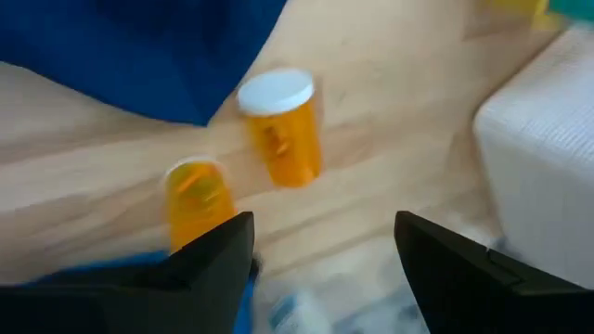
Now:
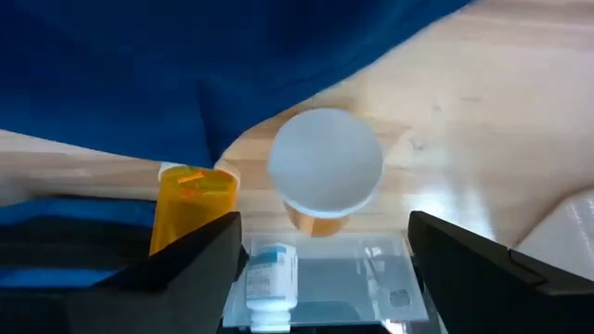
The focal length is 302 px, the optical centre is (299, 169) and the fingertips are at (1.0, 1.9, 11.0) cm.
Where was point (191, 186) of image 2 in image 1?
[192, 194]
